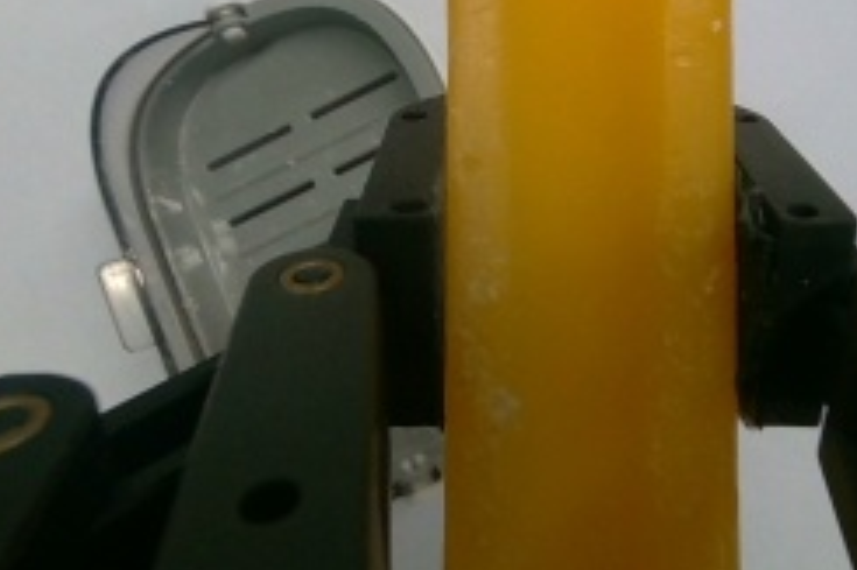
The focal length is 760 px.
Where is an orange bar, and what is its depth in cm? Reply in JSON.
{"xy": [589, 194], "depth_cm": 8.3}
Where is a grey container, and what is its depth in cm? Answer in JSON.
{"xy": [243, 162], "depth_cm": 19.9}
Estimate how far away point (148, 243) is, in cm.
18.1
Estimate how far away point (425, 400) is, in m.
0.09
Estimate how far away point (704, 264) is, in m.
0.08
